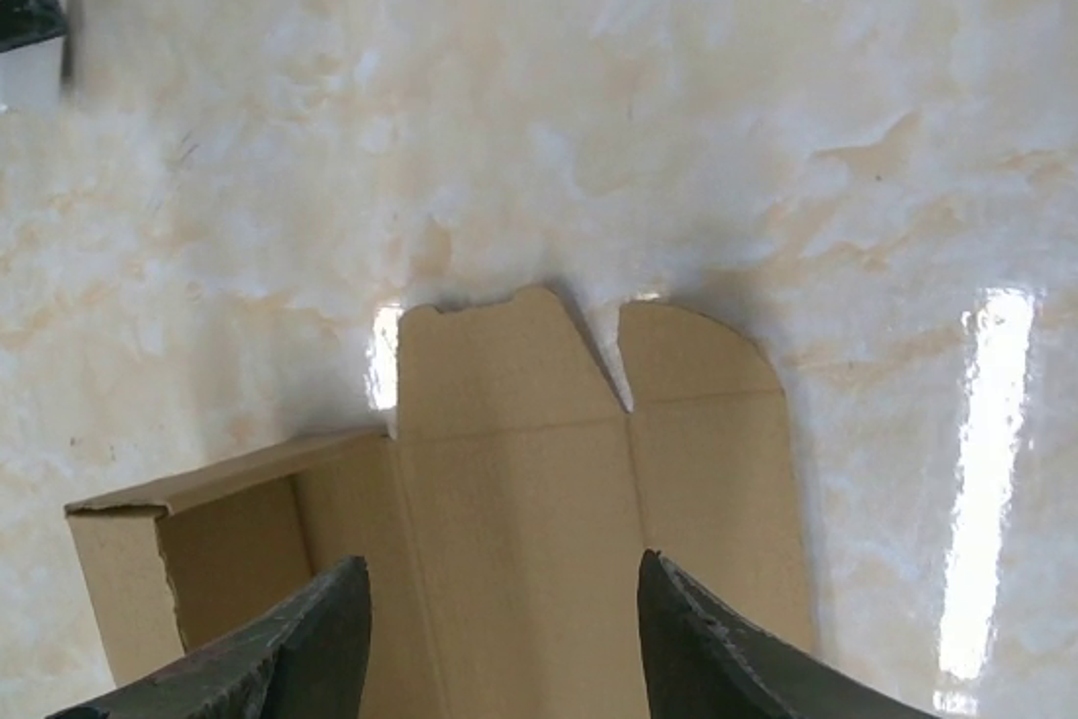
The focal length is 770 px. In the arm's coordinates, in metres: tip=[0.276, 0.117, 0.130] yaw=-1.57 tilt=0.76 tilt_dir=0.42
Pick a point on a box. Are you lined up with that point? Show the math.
Box: at (514, 504)
Where the gripper would land if it went straight down: (635, 465)
Offset right in the picture ≈ -0.043 m
Offset up in the picture ≈ -0.018 m
Picture right, in the arm's axes = (cos(yaw), sin(yaw)) = (cos(-1.57), sin(-1.57)) = (0.001, -1.000)
Picture up, in the arm's axes = (-sin(yaw), cos(yaw)) = (1.000, 0.001)
Move = offset right × picture right + offset up × picture up = -0.043 × (0.001, -1.000) + (-0.018) × (1.000, 0.001) = (-0.018, 0.043) m
Goal = tip + move = (0.276, 0.117) + (-0.018, 0.043) = (0.258, 0.160) m
Distance to move = √((-0.018)² + 0.043²) = 0.047 m
Lined up (within 0.02 m)? 0.047 ≥ 0.02, so no
